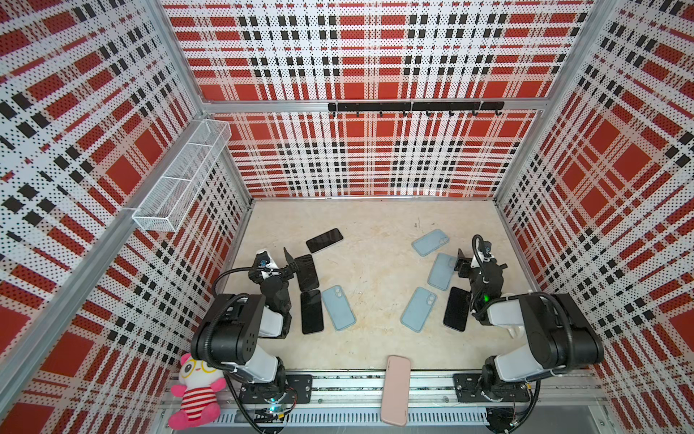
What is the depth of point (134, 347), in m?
0.65
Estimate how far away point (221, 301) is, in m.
0.52
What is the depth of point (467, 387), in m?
0.74
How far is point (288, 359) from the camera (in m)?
0.80
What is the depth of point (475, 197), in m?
1.26
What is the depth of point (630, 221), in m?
0.66
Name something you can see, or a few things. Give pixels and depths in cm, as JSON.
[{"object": "black hook rail", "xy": [351, 106], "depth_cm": 89.5}, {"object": "pink phone case", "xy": [395, 398], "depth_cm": 71.8}, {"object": "white wire basket", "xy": [159, 209], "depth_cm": 68.7}]
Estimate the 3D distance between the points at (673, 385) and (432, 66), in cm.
99.5
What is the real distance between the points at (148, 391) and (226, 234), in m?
0.57
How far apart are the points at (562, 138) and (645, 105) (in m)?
0.26
